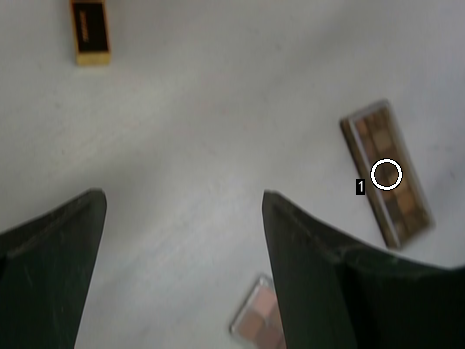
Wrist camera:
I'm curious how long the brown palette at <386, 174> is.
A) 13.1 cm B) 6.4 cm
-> A
